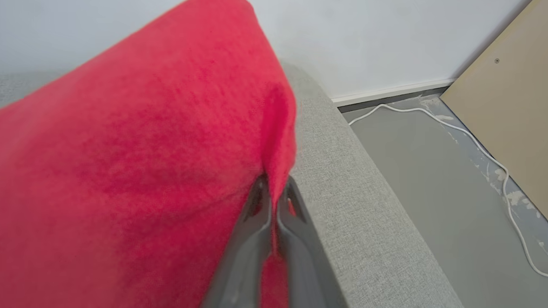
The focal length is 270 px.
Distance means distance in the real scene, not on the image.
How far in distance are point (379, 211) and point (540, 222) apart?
26.78 inches

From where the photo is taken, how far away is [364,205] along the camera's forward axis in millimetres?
244

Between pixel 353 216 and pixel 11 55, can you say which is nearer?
pixel 353 216

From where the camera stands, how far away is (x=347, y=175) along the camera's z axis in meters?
0.260

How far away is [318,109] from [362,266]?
0.175 m

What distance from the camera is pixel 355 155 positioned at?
0.280 meters

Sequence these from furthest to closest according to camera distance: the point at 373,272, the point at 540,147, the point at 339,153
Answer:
the point at 540,147 > the point at 339,153 > the point at 373,272

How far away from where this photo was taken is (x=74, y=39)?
33.4 centimetres

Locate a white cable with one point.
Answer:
(504,175)

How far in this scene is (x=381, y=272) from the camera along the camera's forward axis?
0.209 meters

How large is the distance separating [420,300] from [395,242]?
0.150ft

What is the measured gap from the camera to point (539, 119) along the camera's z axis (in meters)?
0.592

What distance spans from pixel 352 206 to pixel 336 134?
0.086m

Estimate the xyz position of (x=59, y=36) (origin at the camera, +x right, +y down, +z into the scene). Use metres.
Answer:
(-0.264, -0.145, 0.325)

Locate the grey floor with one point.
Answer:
[451, 187]

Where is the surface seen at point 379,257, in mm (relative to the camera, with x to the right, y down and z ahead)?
(87, 86, 216)

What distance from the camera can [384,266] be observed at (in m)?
0.212

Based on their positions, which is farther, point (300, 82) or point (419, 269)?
point (300, 82)

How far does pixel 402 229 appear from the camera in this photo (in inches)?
9.28
